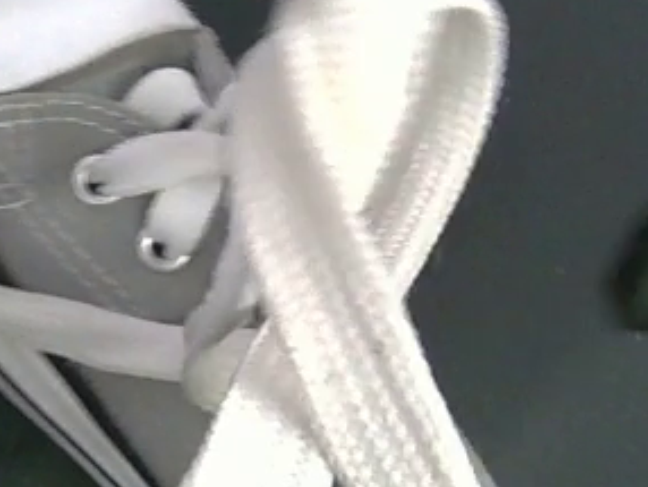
Checking pixel (177, 463) against pixel (463, 420), the farther from the camera turns out to be pixel (463, 420).
The range from the camera to pixel (379, 216) is 10 centimetres.
Pixel (139, 275) is at a depth of 15 centimetres.
Judging by eye, pixel (506, 440) is 27 centimetres from the camera.
Pixel (637, 161) is at a depth of 38 centimetres.
